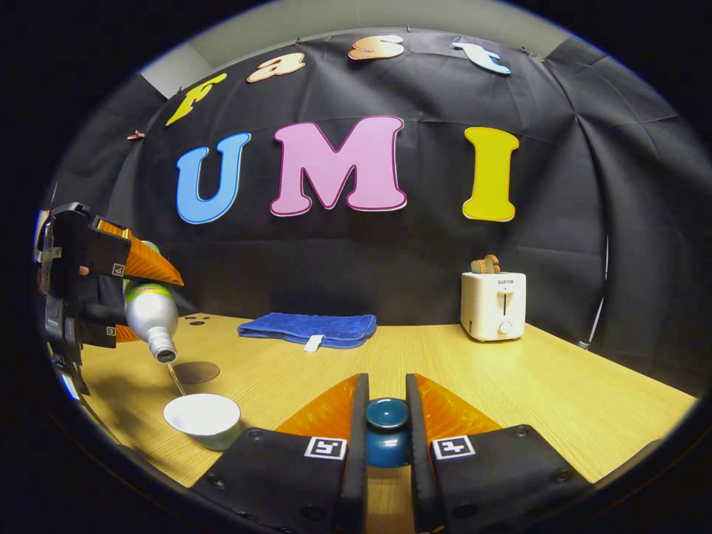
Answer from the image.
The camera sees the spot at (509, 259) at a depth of fifty-nine centimetres.
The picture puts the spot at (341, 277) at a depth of sixty-nine centimetres.
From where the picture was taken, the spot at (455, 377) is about thirty-two centimetres away.
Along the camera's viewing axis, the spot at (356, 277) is sixty-eight centimetres out.
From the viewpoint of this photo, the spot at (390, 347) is fifty-two centimetres away.
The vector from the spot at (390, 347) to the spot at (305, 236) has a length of forty-one centimetres.
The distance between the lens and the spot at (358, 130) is fifty-seven centimetres.
